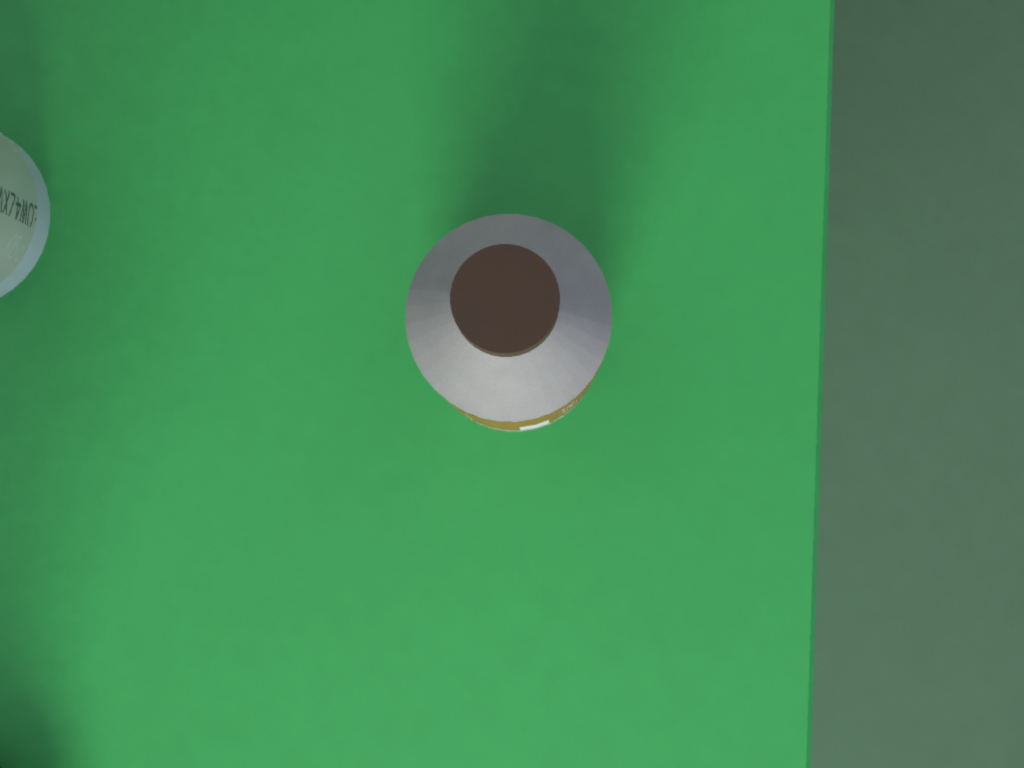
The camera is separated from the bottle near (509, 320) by 41.8 centimetres.
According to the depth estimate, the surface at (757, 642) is 55.7 centimetres from the camera.
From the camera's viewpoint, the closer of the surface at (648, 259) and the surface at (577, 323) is the surface at (577, 323).
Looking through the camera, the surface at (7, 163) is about 53.2 centimetres away.
